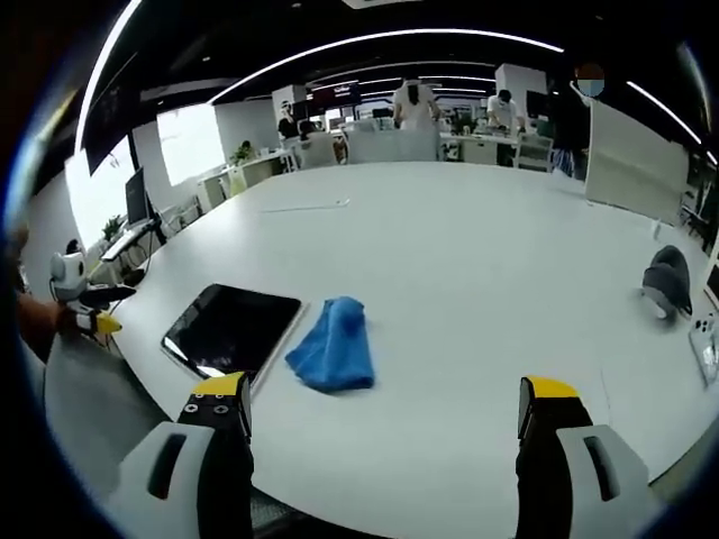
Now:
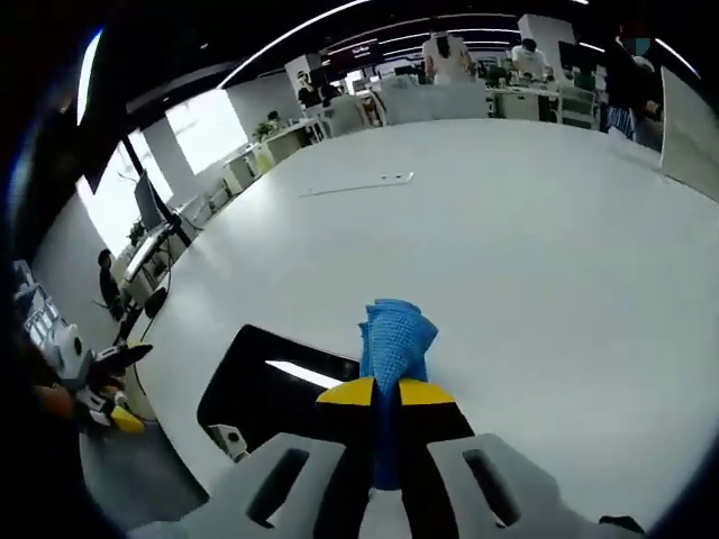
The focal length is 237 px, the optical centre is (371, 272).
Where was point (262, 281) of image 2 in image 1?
[230, 261]
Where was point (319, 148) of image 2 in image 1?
[288, 177]
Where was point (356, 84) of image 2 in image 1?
[333, 122]
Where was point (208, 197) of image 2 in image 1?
[180, 211]
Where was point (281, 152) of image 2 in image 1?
[254, 178]
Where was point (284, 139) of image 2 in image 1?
[259, 166]
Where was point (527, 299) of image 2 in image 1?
[401, 267]
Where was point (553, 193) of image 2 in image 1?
[454, 212]
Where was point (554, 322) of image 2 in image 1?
[419, 280]
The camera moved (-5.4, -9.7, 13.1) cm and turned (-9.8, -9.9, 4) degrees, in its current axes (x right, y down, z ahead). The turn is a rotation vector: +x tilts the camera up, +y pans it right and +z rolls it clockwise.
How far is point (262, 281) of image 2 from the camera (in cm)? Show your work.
Match in image 1: (230, 261)
Lens distortion: too large to triangulate
Depth ≈ 33.9 cm
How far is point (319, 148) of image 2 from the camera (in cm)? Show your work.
Match in image 1: (288, 177)
Lens distortion: too large to triangulate
Depth ≈ 92.2 cm
